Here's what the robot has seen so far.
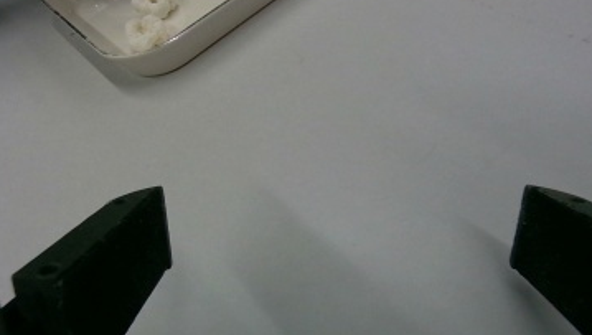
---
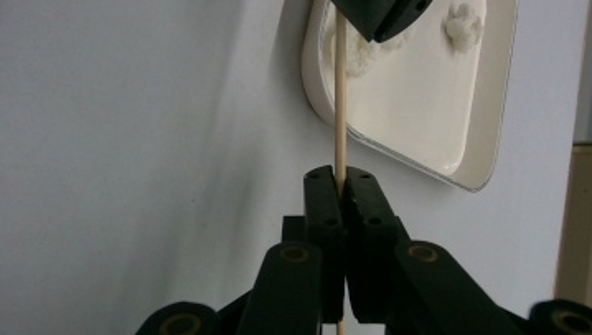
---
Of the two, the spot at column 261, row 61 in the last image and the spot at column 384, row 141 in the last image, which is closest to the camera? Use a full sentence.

Of the spot at column 261, row 61 in the last image and the spot at column 384, row 141 in the last image, the shallower in depth is the spot at column 261, row 61 in the last image.

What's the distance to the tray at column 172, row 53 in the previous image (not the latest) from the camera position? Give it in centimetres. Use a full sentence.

The tray at column 172, row 53 in the previous image (not the latest) lies at roughly 17.6 cm from the camera.

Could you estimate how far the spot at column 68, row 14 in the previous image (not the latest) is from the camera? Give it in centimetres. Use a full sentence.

Relative to the camera, the spot at column 68, row 14 in the previous image (not the latest) sits at a depth of 24.4 cm.

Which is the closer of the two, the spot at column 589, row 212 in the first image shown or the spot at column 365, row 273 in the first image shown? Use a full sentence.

Comparing how far the spot at column 589, row 212 in the first image shown and the spot at column 365, row 273 in the first image shown are from the camera, the nearer is the spot at column 589, row 212 in the first image shown.

